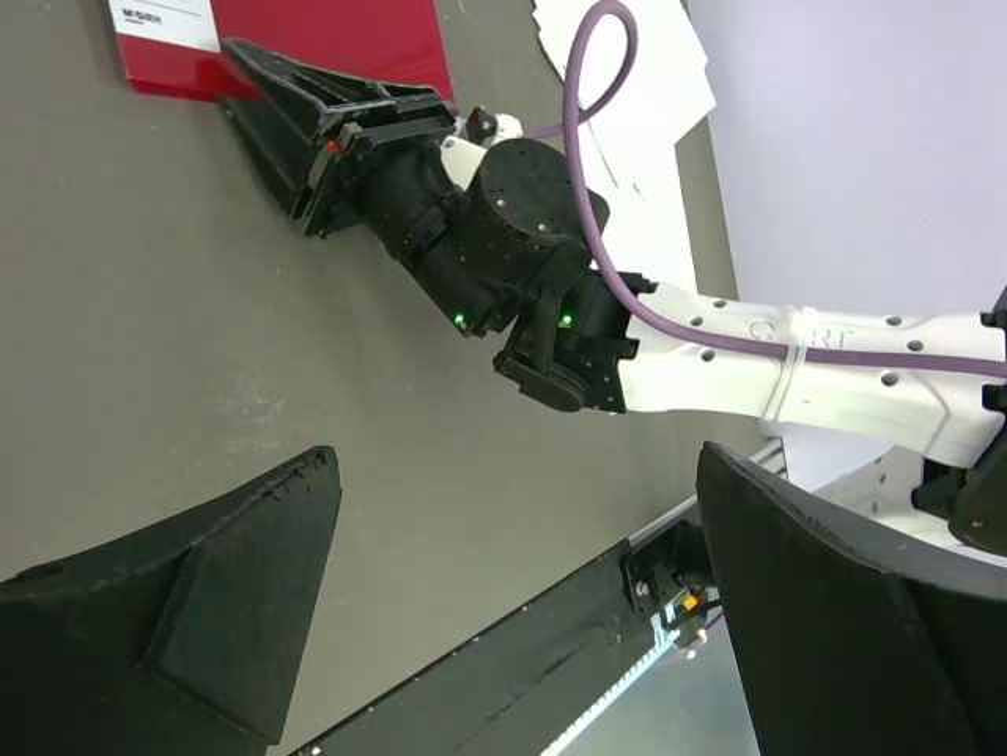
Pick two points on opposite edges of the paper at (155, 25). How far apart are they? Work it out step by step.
True span ≈ 5.2 cm
Endpoints: (115, 25), (214, 25)
Span in pixels = 214 - 115 = 99 px
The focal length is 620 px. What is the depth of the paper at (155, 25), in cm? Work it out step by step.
Distance = focal length * true span / span in pixels = 620 * 5.2 / 99 = 32.6 cm
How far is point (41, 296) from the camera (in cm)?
29.0
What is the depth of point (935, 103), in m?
0.679
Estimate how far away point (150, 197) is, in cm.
32.7
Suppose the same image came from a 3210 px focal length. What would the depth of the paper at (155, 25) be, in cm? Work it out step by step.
Distance = focal length * true span / span in pixels = 3210 * 5.2 / 99 = 168.6 cm
